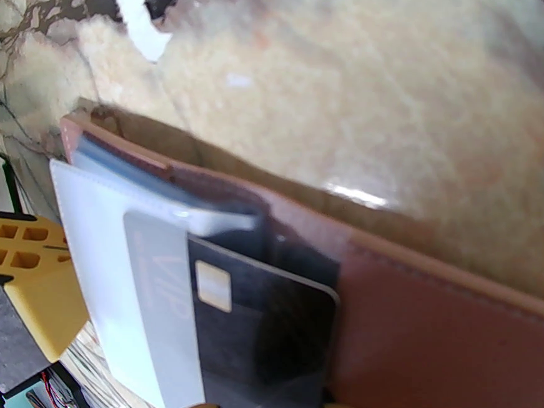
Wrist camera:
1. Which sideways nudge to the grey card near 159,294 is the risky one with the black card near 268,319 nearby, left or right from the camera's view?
right
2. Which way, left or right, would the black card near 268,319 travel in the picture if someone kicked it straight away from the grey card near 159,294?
right
